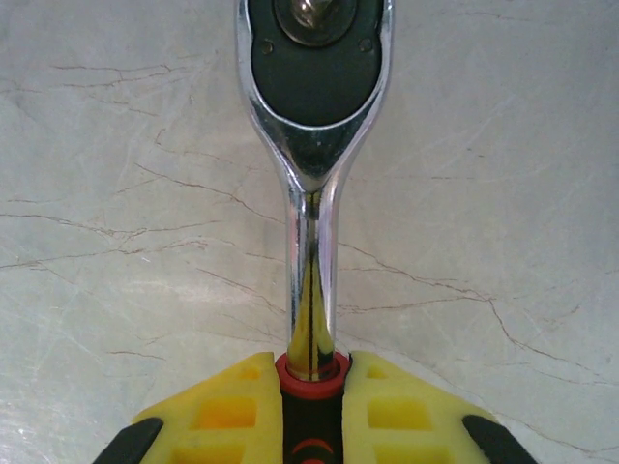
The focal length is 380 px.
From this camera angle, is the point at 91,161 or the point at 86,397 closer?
the point at 91,161

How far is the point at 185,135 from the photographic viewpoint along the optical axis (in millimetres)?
100

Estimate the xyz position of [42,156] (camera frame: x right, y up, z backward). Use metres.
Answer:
(-0.073, 0.021, -0.105)

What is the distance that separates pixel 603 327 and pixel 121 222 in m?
0.139

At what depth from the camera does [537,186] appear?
0.317 feet

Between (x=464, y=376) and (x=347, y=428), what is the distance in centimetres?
6.8

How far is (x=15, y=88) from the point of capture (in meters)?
0.100

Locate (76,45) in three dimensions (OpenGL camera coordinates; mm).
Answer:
(-58, 48, -96)

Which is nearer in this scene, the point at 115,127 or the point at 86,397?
the point at 115,127

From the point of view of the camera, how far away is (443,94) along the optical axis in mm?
93

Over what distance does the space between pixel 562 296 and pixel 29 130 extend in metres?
0.153

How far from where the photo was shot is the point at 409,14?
89mm

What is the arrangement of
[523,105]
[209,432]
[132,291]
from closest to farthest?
[209,432] → [523,105] → [132,291]

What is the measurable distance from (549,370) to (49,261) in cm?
15.2

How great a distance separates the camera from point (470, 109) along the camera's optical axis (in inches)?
3.67

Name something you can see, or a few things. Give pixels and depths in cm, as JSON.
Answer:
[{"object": "table", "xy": [117, 193], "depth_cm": 10.6}, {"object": "ratchet", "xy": [311, 222], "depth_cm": 7.3}]

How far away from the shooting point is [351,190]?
0.330 feet

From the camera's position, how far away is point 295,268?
0.075 meters
